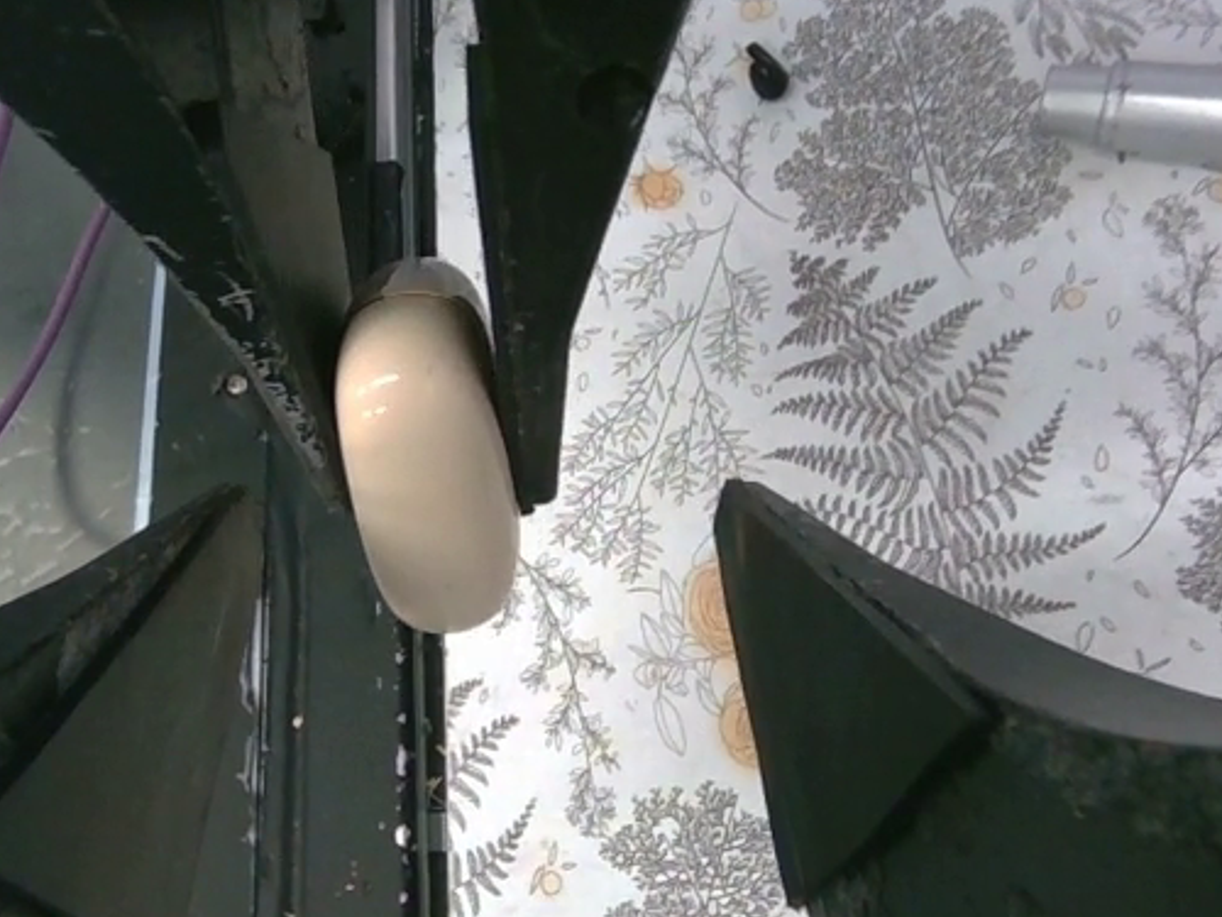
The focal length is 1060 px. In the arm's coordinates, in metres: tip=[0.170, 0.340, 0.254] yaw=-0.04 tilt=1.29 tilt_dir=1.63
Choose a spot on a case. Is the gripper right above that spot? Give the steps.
Case: pixel (424, 475)
Spot straight below the gripper: (485, 506)
Gap right in the picture ≈ -0.005 m
Gap up in the picture ≈ 0.002 m
Picture right, in the arm's axes = (cos(yaw), sin(yaw)) = (cos(-0.04), sin(-0.04)) = (0.999, -0.040)
Picture up, in the arm's axes = (-sin(yaw), cos(yaw)) = (0.040, 0.999)
Move = gap right × picture right + gap up × picture up = -0.005 × (0.999, -0.040) + 0.002 × (0.040, 0.999) = (-0.005, 0.002) m
Target = tip + move = (0.170, 0.340) + (-0.005, 0.002) = (0.165, 0.342) m
Distance to move = √((-0.005)² + 0.002²) = 0.005 m
Lined up (within 0.02 m)? 0.005 < 0.02, so yes
